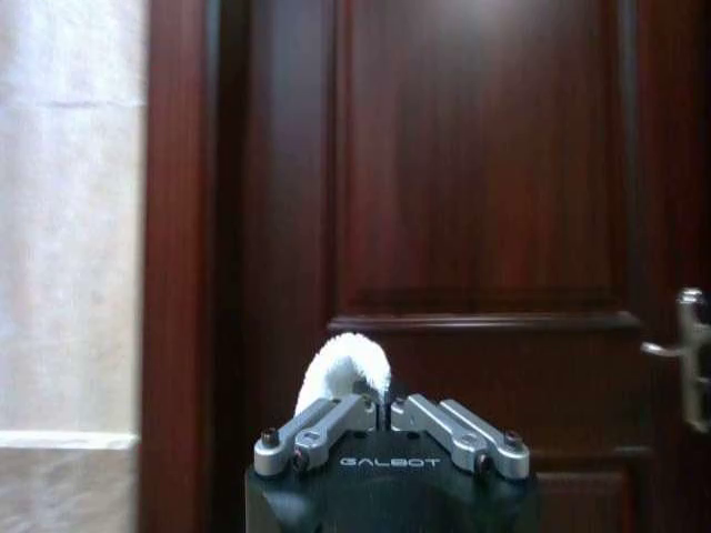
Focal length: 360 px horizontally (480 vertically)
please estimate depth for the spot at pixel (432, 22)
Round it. Depth: 51 centimeters.
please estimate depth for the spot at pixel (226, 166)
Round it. Depth: 48 centimeters.
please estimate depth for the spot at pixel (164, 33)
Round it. Depth: 42 centimeters.
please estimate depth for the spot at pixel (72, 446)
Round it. Depth: 41 centimeters.
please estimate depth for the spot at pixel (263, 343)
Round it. Depth: 50 centimeters.
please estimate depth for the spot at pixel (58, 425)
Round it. Depth: 41 centimeters.
